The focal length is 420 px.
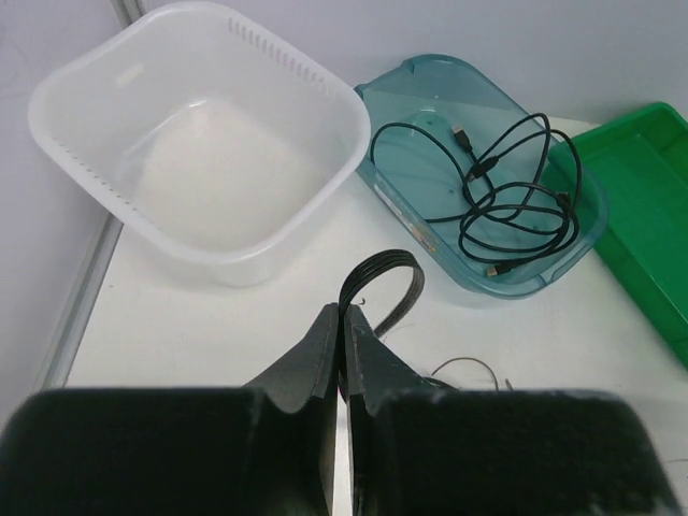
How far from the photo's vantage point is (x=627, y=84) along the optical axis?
2.102ft

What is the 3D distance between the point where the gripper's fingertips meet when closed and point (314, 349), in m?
0.050

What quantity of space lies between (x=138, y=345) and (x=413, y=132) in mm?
499

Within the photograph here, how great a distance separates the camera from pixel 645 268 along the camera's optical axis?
21.23 inches

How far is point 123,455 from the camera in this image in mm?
31

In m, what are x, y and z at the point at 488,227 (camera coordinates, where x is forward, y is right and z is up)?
(0.608, 0.205, 0.054)

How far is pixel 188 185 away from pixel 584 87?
0.624 m

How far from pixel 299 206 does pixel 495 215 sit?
0.285 m

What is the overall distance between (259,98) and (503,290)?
43.0 cm

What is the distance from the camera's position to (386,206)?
2.008ft

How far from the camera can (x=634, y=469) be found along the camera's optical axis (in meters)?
0.030

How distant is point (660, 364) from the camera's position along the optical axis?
551 millimetres

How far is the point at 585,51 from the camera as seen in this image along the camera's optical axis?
0.597m

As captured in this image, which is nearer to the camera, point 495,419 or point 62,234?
point 495,419

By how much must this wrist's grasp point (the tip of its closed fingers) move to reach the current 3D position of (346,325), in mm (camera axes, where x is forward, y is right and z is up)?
(-29, 2, 0)

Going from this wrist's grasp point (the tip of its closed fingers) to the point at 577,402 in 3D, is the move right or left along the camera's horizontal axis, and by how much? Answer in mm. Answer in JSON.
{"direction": "right", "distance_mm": 20}

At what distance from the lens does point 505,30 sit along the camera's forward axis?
58.2 centimetres

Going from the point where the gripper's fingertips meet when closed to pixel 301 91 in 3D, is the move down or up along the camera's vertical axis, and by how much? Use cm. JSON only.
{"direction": "up", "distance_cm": 24.4}

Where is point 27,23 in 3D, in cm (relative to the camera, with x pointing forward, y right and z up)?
(43.9, -33.5, 25.4)

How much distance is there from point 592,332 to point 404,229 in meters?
0.289

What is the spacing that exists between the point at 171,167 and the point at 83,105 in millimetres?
132

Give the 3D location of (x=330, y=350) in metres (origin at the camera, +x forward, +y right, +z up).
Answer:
(0.102, -0.004, -0.021)

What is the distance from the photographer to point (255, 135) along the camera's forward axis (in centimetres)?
64.3

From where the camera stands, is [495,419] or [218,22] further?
[218,22]

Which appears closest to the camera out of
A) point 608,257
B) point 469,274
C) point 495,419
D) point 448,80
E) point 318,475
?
point 495,419

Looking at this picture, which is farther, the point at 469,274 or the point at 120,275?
the point at 120,275

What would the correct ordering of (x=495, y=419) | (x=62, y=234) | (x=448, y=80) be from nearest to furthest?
(x=495, y=419) → (x=62, y=234) → (x=448, y=80)
